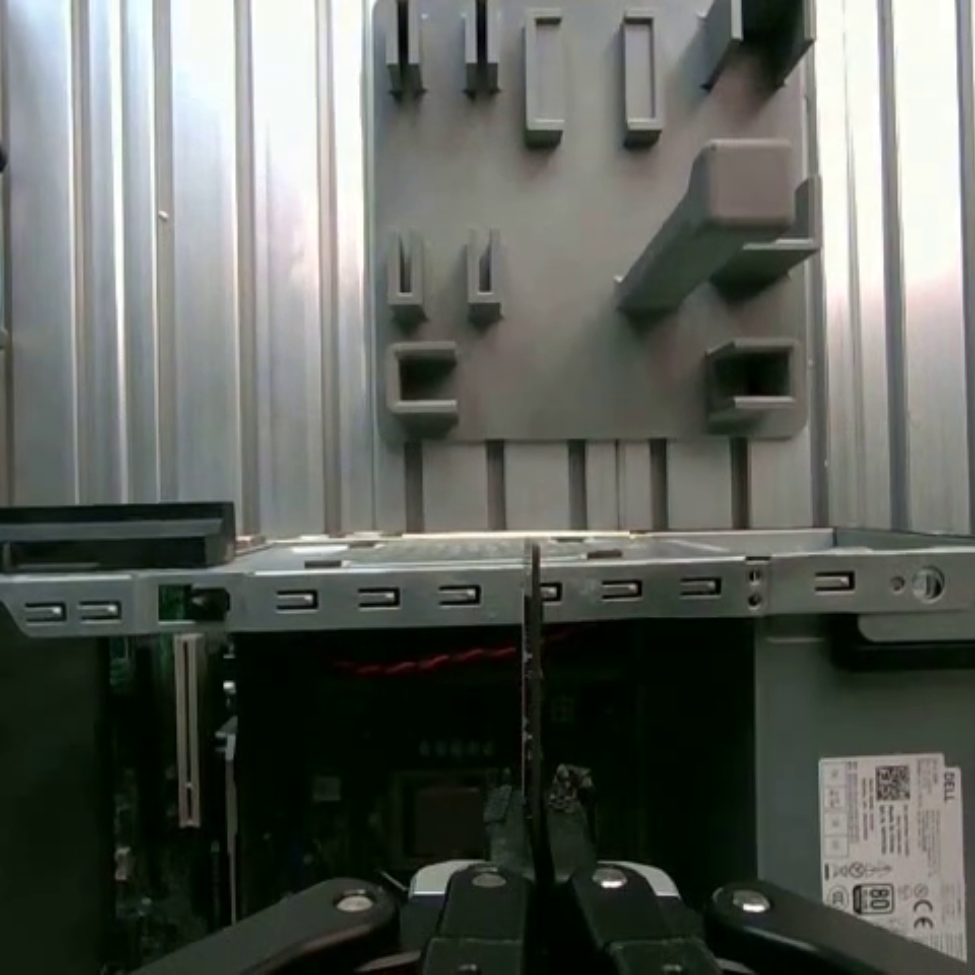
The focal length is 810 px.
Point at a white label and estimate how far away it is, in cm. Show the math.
Pixel: (892, 807)
Edge pixels: (821, 860), (961, 856)
Apparent span = √((961 - 821)² + (860 - 856)²) = 140 px
Actual span ≈ 4.2 cm
Distance from the camera = focal length × actual span / apparent span = 810 × 4.2 / 140 = 24.3 cm
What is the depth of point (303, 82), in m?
0.389
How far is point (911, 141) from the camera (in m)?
0.395
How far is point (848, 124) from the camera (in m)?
0.394
